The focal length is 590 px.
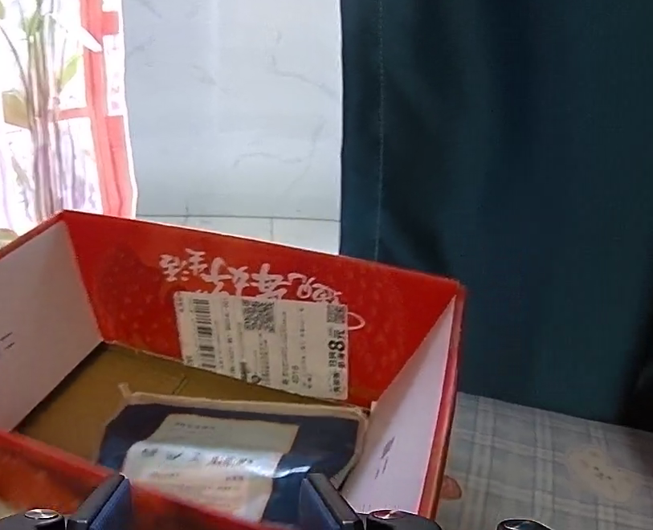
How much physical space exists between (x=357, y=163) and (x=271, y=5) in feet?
5.201

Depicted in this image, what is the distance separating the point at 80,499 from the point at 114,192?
0.900 m

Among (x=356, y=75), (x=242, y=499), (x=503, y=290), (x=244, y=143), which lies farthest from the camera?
(x=244, y=143)

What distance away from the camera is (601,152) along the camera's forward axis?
38.9 cm

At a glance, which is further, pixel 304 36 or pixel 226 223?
pixel 226 223

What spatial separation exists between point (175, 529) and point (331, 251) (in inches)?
67.88

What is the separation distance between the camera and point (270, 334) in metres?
0.419

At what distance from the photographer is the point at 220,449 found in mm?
336

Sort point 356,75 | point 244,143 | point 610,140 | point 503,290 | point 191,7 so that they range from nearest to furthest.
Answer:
point 610,140 → point 356,75 → point 503,290 → point 191,7 → point 244,143

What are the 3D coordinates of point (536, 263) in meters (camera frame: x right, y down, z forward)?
(0.165, -0.005, 0.453)

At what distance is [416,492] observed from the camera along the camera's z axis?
0.222 meters

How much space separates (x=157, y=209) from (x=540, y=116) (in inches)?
74.07

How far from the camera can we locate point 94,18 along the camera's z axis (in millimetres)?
889

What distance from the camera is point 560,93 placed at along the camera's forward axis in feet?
1.274

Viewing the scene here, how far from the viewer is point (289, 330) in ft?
1.362

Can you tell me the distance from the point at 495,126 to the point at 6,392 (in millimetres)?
395

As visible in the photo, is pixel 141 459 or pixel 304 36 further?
pixel 304 36

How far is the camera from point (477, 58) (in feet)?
1.342

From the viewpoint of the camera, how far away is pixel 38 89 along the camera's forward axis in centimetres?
80.3

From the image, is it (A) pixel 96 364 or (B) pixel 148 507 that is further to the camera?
(A) pixel 96 364

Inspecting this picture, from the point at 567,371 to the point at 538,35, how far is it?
266mm

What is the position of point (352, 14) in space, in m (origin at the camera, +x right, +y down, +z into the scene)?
(0.025, -0.185, 0.417)

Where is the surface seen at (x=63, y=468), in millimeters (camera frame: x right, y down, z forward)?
(-100, 78, 205)
